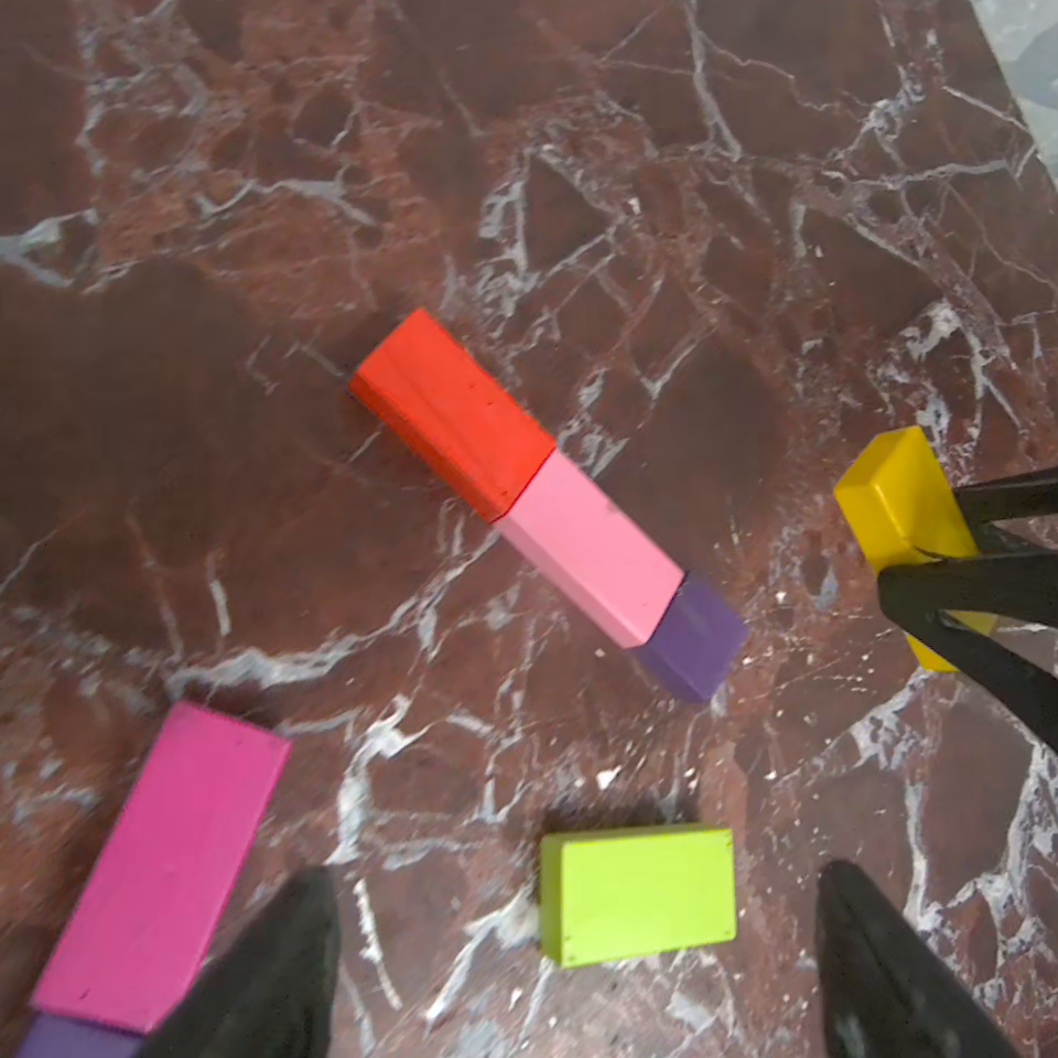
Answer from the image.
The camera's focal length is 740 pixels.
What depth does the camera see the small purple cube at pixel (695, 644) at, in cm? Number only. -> 24.6
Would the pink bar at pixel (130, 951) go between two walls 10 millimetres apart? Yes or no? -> no
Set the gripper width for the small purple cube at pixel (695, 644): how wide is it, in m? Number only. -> 0.030
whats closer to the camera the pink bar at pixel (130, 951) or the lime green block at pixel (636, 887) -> pink bar
